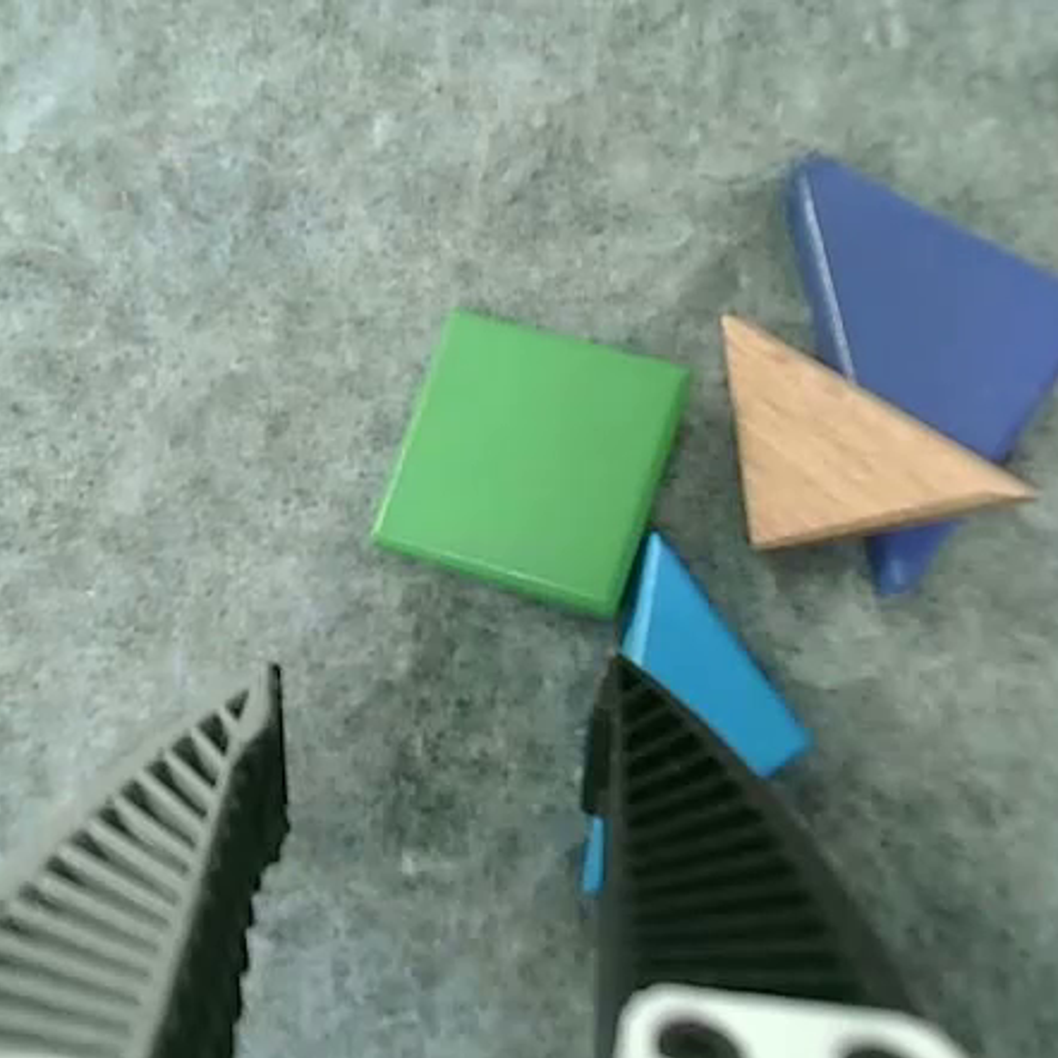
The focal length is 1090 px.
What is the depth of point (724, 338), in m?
0.15
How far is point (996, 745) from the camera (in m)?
0.13
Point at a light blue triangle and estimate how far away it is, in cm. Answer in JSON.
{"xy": [702, 680], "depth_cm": 12.5}
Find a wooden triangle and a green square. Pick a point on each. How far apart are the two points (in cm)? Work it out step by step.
Wooden triangle: at (846, 455), depth ≈ 12.6 cm
Green square: at (532, 455), depth ≈ 13.6 cm
Difference in the image plane ≈ 3.5 cm
Depth difference = 13.6 - 12.6 = 1.0 cm
Total distance = sqrt(difference in the image plane^2 + depth difference^2) = sqrt(3.5^2 + 1.0^2) = 3.6 cm
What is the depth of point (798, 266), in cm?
14.7
